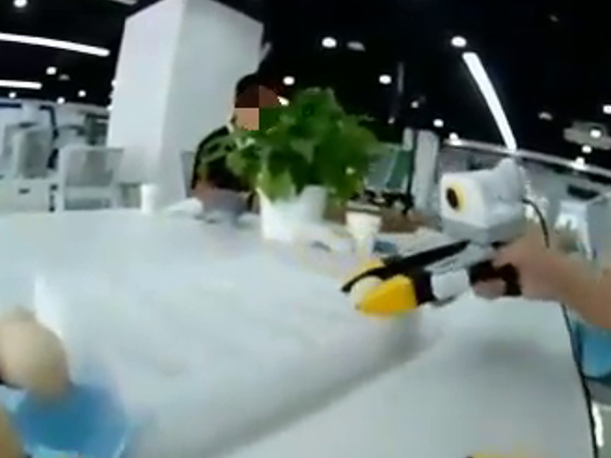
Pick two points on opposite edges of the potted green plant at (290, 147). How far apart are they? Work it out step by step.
Physical size ≈ 24.1 cm
Edge pixels: (263, 111), (329, 199)
Apparent size = √((329 - 263)² + (199 - 111)²) = 110 px
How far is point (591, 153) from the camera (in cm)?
501.9
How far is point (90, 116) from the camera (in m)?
5.18
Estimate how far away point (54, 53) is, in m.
4.47
